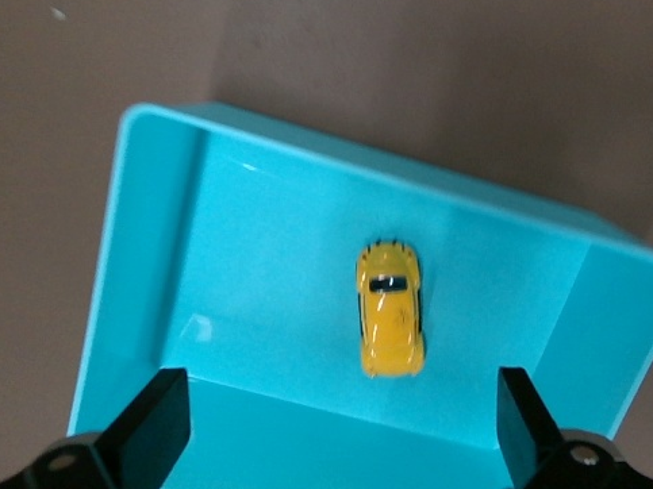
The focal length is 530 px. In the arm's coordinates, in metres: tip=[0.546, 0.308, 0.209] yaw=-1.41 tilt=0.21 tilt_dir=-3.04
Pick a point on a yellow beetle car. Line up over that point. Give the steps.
Yellow beetle car: at (387, 272)
Spot straight below the gripper: (365, 179)
Offset right in the picture ≈ 0.014 m
Offset up in the picture ≈ -0.058 m
Picture right, in the arm's axes = (cos(yaw), sin(yaw)) = (cos(-1.41), sin(-1.41)) = (0.160, -0.987)
Picture up, in the arm's axes = (-sin(yaw), cos(yaw)) = (0.987, 0.160)
Move = offset right · picture right + offset up · picture up = 0.014 · (0.160, -0.987) + (-0.058) · (0.987, 0.160) = (-0.055, -0.023) m
Goal = tip + move = (0.546, 0.308) + (-0.055, -0.023) = (0.491, 0.285) m
Distance to move = √((-0.055)² + (-0.023)²) = 0.060 m
Lined up before moving (within 0.02 m)? 0.060 ≥ 0.02, so no
